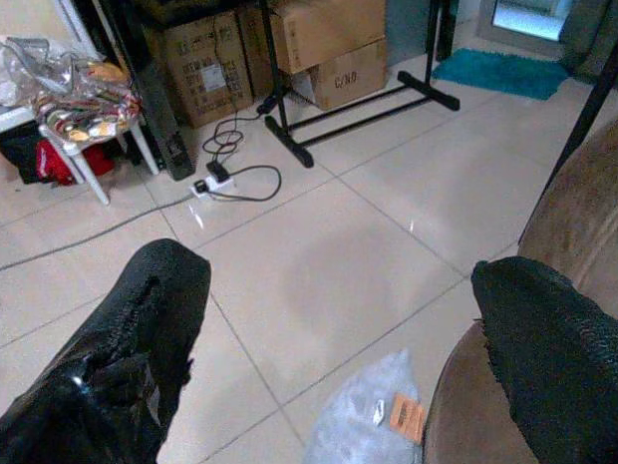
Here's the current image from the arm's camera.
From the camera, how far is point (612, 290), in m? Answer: It's 0.388 m away.
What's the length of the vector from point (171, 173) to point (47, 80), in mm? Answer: Approximately 443 mm.
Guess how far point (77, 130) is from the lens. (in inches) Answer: 47.0 in or so.
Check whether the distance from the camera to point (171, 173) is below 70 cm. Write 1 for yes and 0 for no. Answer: 0
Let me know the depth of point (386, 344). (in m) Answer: The camera is 0.905 m from point (386, 344).
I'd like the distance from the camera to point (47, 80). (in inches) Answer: The camera is 42.2 in from point (47, 80).
